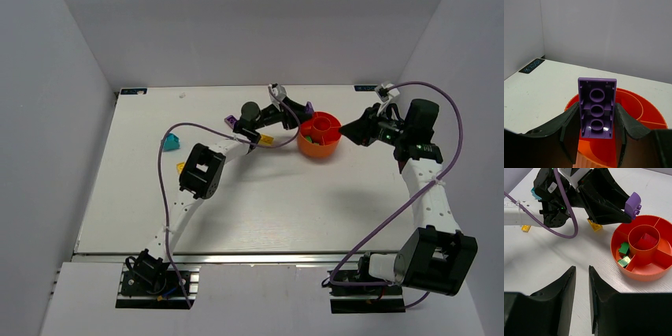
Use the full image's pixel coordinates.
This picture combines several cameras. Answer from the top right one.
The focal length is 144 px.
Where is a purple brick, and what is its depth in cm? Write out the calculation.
Pixel: (597, 95)
Edges: (579, 107), (614, 108)
Apparent size = √((614 − 579)² + (108 − 107)²) = 35 px
Real size ≈ 3.0 cm
Depth = focal length × real size ÷ apparent size = 144 × 3.0 ÷ 35 = 12.3 cm
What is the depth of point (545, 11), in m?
0.49
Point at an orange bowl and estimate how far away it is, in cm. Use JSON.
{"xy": [649, 114], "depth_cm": 24.3}
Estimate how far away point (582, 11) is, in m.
0.47
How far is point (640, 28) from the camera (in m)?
0.47
